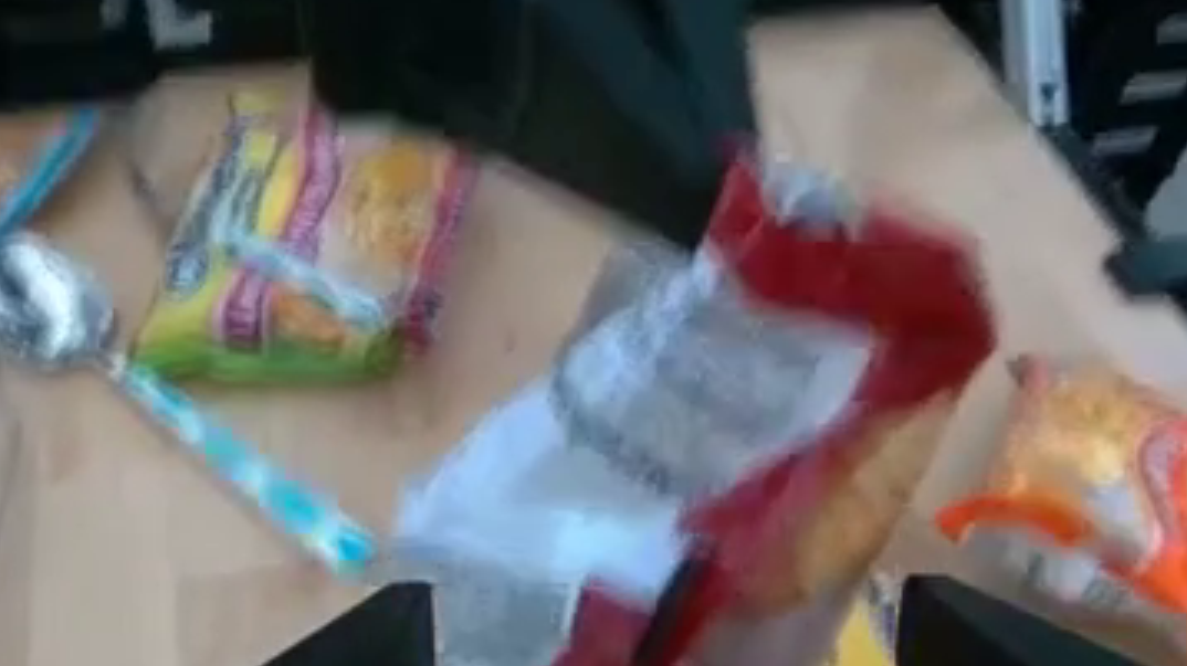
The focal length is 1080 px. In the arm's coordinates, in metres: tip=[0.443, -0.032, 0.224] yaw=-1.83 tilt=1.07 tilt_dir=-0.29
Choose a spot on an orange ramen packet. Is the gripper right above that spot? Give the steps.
Orange ramen packet: at (1135, 495)
Spot straight below the gripper: (653, 635)
Offset right in the image ≈ 0.170 m
Offset up in the image ≈ 0.136 m
Image right, in the arm's axes = (cos(yaw), sin(yaw)) = (cos(-1.83), sin(-1.83)) = (-0.256, -0.967)
Image up, in the arm's axes = (-sin(yaw), cos(yaw)) = (0.967, -0.256)
Move = offset right × image right + offset up × image up = 0.170 × (-0.256, -0.967) + 0.136 × (0.967, -0.256) = (0.088, -0.199) m
New position = tip + move = (0.443, -0.032) + (0.088, -0.199) = (0.531, -0.231) m
Length of the move = √(0.088² + (-0.199)²) = 0.218 m
Lined up (within 0.02 m)? 0.218 ≥ 0.02, so no
